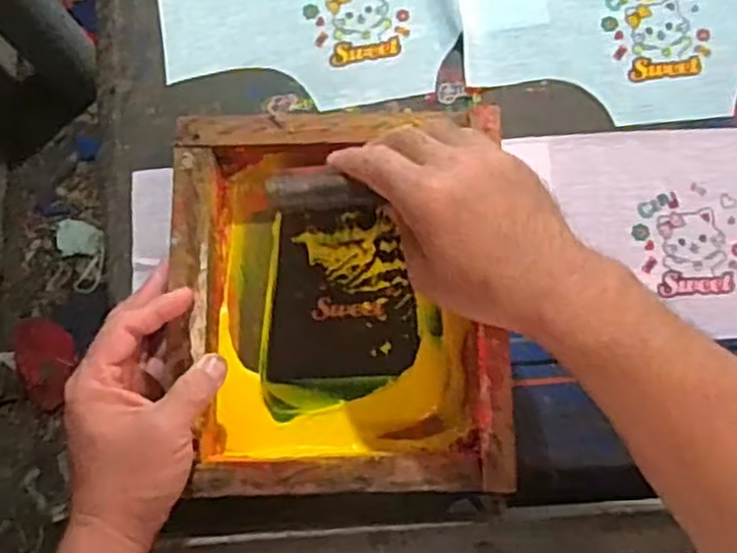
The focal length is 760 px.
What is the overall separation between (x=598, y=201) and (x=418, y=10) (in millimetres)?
199

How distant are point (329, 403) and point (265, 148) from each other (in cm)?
18.4

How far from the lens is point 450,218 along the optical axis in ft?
1.33

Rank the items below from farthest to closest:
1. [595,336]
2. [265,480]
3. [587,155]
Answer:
[587,155] → [265,480] → [595,336]

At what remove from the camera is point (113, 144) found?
0.59m

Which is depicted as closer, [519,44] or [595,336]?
[595,336]

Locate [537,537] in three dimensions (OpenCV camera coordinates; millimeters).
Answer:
(116, 179, 519)

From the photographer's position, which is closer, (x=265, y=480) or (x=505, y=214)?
(x=505, y=214)

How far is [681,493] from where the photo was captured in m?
0.40

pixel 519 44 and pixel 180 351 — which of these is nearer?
pixel 180 351

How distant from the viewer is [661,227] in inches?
21.61

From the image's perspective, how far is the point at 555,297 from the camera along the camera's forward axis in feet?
1.31

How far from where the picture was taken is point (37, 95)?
1.67m

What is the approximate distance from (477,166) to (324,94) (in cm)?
19.8

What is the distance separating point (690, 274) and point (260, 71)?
354mm

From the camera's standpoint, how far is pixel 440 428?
526mm

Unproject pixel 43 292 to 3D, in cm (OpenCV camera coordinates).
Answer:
(-68.8, 3.3, 160.0)

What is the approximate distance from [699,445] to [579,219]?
0.680 feet

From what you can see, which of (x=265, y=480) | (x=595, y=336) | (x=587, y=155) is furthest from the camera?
(x=587, y=155)

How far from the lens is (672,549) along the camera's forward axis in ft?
1.58

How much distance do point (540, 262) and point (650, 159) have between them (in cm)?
20.8

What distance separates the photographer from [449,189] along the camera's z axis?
40.5 cm

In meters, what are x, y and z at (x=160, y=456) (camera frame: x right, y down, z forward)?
(-0.123, 0.106, 0.446)
